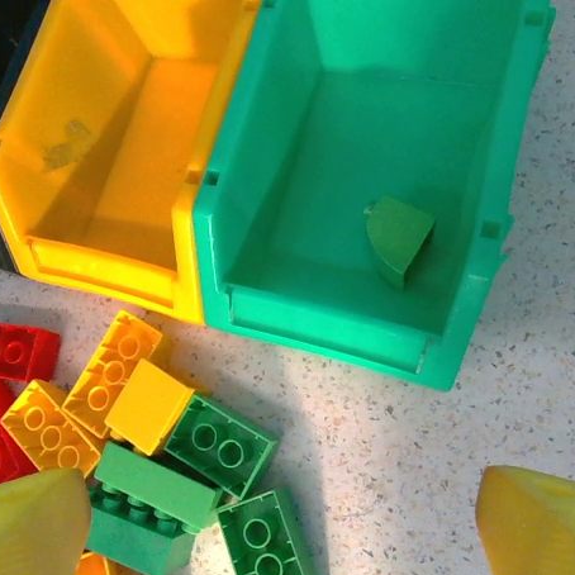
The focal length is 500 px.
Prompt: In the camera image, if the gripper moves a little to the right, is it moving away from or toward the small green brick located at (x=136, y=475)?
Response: Away from.

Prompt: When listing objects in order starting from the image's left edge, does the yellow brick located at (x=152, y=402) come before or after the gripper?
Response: Before.

